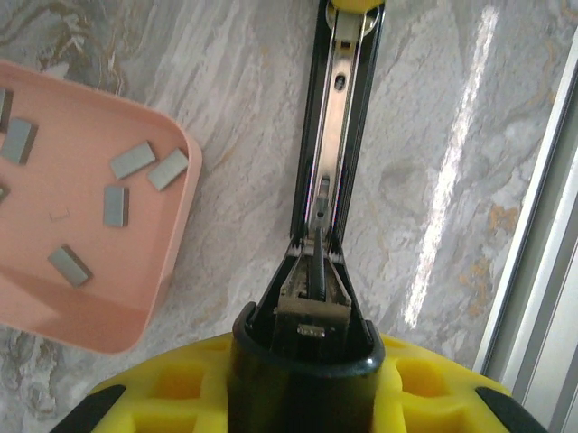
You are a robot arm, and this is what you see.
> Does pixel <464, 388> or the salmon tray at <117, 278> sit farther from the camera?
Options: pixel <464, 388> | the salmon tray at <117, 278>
the salmon tray at <117, 278>
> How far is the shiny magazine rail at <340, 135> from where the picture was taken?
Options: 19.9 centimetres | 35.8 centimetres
19.9 centimetres
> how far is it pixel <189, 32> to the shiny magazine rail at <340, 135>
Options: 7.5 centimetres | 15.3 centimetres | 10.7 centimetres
10.7 centimetres
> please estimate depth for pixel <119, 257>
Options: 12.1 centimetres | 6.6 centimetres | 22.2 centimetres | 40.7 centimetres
22.2 centimetres
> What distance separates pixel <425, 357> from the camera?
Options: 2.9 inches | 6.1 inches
2.9 inches
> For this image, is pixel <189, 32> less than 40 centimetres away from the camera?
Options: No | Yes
Yes
